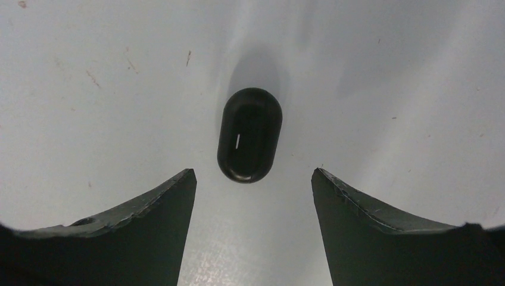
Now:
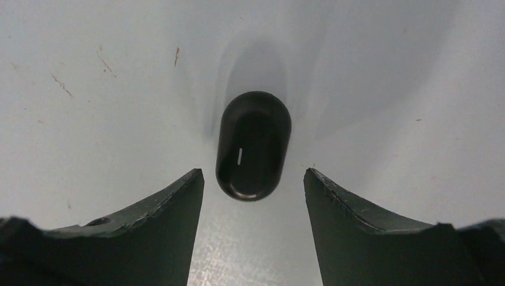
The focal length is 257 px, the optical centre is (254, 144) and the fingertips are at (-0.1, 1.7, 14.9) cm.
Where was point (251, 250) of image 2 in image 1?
[247, 232]
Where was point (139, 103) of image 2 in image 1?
[155, 95]
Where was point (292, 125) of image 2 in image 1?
[283, 117]
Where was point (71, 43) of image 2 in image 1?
[104, 44]
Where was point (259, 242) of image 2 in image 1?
[254, 225]
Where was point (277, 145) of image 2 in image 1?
[270, 133]
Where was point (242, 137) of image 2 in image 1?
[240, 126]
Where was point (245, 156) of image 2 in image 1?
[242, 141]
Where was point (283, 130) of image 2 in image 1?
[275, 121]
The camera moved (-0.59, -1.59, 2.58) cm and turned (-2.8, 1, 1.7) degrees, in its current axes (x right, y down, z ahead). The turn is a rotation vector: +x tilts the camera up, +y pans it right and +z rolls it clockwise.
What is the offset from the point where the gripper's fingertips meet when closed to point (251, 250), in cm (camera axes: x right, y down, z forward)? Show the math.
Match in image 1: (247, 232)
Lens distortion: small
Corrected for the turn = (247, 232) rotated by (2.8, -1, -1.7) degrees = (245, 218)
Parallax in y = 218 − 250 = -32 px
Pixels from centre = 218 − 144 = 74 px
Depth = (focal length × move down − pixels from centre × move ahead) / parallax = (257 × (-1.59) − 74 × 2.58) / (-32) = (-408.63 − 190.92) / (-32) = -599.55 / (-32) = 18.7 cm
Right of the camera = (x − centre x) × depth / focal length = (251 − 254) × 18.7 / 257 = -0.2 cm
Down from the camera = (y − centre y) × depth / focal length = (250 − 144) × 18.7 / 257 = 7.7 cm
From the fingertips = (right, down, depth) − fingertips = (-0.2, 7.7, 18.7) − (-0.1, 1.7, 14.9) = (-0.1, 6.0, 3.8) cm
If I closed now, would that point be between the fingertips? no
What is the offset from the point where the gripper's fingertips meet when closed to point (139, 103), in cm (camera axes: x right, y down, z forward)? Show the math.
Match in image 1: (155, 95)
Lens distortion: small
Corrected for the turn = (155, 95) rotated by (2.8, -1, -1.7) degrees = (147, 85)
Parallax in y = 85 − 103 = -18 px
Pixels from centre = 85 − 144 = -59 px
Depth = (focal length × move down − pixels from centre × move ahead) / parallax = (257 × (-1.59) − (-59) × 2.58) / (-18) = (-408.63 − (-152.22)) / (-18) = -256.41 / (-18) = 14.2 cm
Right of the camera = (x − centre x) × depth / focal length = (139 − 254) × 14.2 / 257 = -6.4 cm
Down from the camera = (y − centre y) × depth / focal length = (103 − 144) × 14.2 / 257 = -2.3 cm
From the fingertips = (right, down, depth) − fingertips = (-6.4, -2.3, 14.2) − (-0.1, 1.7, 14.9) = (-6.3, -4.0, -0.7) cm
If I closed now, would that point be between the fingertips? no
